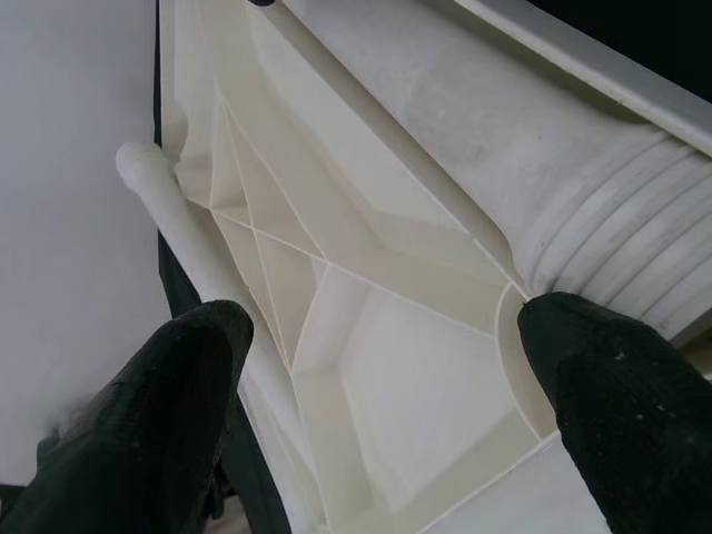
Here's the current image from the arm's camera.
[INFO] the surface at (563, 139) distance from viewpoint: 9.2 cm.
[INFO] the surface at (507, 219) distance from viewpoint: 10.3 cm.
[INFO] the surface at (634, 166) distance from viewpoint: 8.1 cm.
[INFO] the surface at (324, 55) distance from viewpoint: 16.2 cm.
[INFO] the surface at (230, 309) distance from viewpoint: 9.6 cm.
[INFO] the surface at (324, 166) distance from viewpoint: 22.7 cm.
[INFO] estimated depth of the surface at (453, 197): 11.8 cm.
